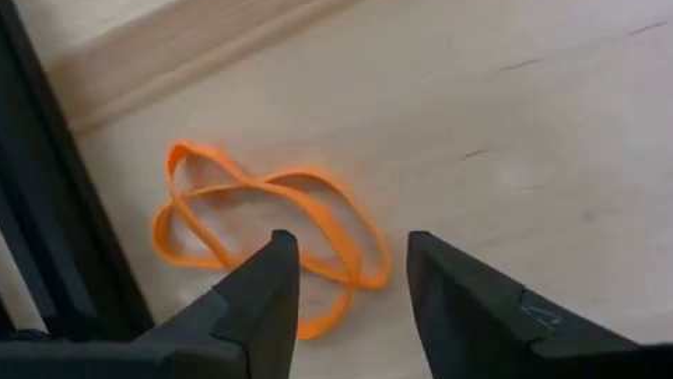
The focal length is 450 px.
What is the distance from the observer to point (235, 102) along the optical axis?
0.133 metres

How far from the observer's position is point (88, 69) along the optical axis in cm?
13.7

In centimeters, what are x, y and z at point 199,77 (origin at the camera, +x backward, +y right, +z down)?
(-13.3, -4.1, -3.4)

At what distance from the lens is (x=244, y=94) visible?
132 millimetres

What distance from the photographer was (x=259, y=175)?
137mm

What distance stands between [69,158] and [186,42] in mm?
52

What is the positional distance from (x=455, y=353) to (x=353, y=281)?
0.195 feet

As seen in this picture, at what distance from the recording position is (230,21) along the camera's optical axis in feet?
0.422

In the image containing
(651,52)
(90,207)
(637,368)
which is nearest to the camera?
(637,368)

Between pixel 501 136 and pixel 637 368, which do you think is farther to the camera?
pixel 501 136

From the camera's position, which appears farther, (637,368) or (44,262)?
(44,262)

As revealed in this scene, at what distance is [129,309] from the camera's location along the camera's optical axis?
0.467ft

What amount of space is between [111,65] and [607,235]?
0.154 m

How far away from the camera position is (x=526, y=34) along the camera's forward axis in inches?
4.74

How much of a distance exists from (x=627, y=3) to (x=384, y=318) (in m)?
0.108

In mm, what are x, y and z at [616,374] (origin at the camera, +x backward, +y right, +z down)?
(-45, 26, 18)

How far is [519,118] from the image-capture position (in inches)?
4.92

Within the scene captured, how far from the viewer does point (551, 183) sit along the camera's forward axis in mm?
128

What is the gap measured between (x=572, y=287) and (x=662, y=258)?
0.95 inches

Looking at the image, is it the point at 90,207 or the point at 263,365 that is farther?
the point at 90,207

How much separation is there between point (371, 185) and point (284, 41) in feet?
0.159

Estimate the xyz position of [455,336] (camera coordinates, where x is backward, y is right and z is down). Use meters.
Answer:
(-0.081, 0.020, 0.025)

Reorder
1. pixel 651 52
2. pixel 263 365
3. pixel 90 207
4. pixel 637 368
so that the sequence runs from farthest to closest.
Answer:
1. pixel 90 207
2. pixel 651 52
3. pixel 263 365
4. pixel 637 368
